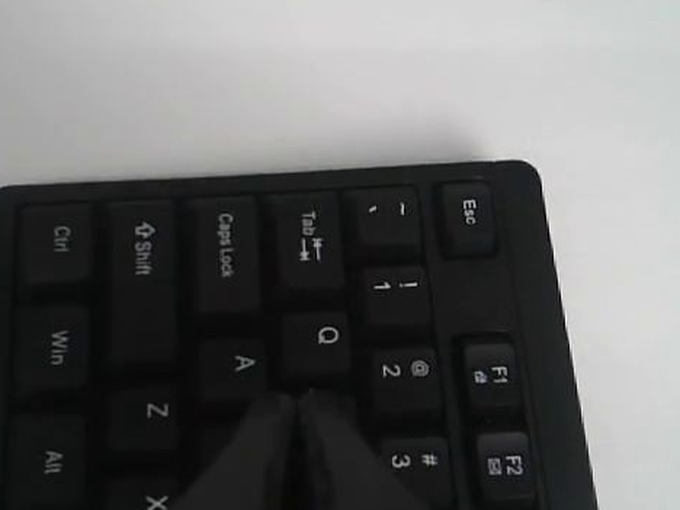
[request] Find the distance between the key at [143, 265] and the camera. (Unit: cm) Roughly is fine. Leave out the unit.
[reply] 16
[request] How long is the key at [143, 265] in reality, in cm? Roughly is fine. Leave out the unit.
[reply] 4
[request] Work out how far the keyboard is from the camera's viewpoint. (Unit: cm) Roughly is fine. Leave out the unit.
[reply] 16
